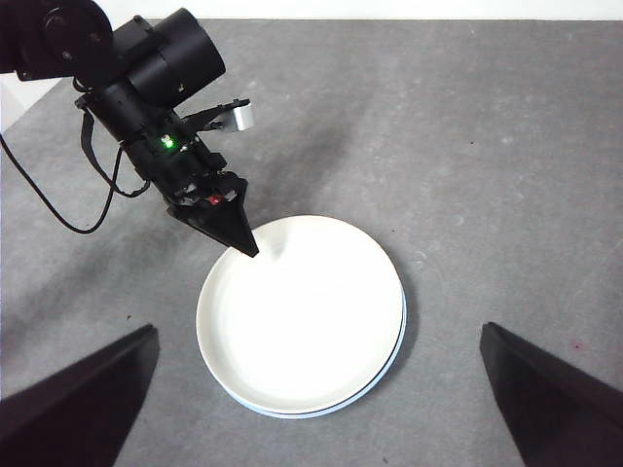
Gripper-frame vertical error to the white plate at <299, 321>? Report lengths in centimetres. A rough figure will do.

Down 18 cm.

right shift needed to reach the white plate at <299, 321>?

No.

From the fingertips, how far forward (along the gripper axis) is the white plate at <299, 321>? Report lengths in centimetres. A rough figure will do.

28 cm.

